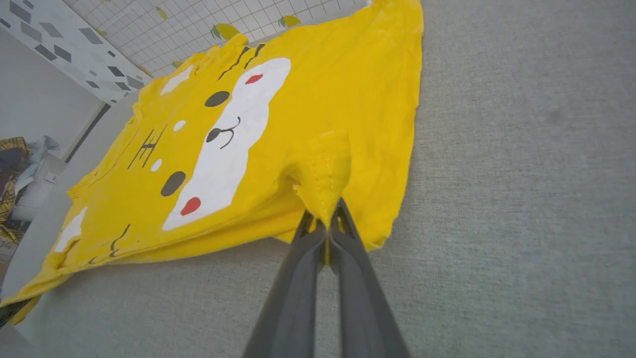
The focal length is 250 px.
(1) How far is pixel (480,180) from pixel (128,66) in cm? Leave out the unit.
Solution: 155
(2) Report the point-to-point distance between pixel (321,26) and pixel (102,223). I need it in cm. Leave out the unit.
Solution: 35
(3) How far back is pixel (121,174) relative to pixel (559,307), as seen by the camera in cm? Leave out the unit.
Solution: 21
(4) Tell me how far into the scene pixel (321,26) sits, measured from the camera. I need it in cm. Leave out the unit.
Solution: 30
(5) With pixel (480,180) as zero, what's the depth of pixel (102,223) in cm? Leave out the unit.
Solution: 13
(6) Who's farther from the camera here, pixel (128,66) or pixel (182,28)?
Solution: pixel (128,66)
